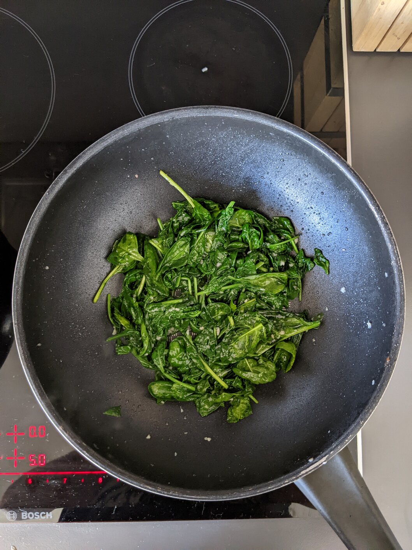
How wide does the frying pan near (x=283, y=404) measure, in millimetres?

Something like 300 millimetres.

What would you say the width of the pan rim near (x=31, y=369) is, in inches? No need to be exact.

Approximately 11 inches.

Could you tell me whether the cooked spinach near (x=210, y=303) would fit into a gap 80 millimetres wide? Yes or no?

no

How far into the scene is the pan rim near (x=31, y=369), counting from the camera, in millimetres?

About 348 millimetres from the camera.

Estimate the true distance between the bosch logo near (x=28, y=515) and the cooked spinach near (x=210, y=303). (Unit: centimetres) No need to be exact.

Close to 22 centimetres.

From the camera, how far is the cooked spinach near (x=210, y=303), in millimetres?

The cooked spinach near (x=210, y=303) sits about 424 millimetres away.

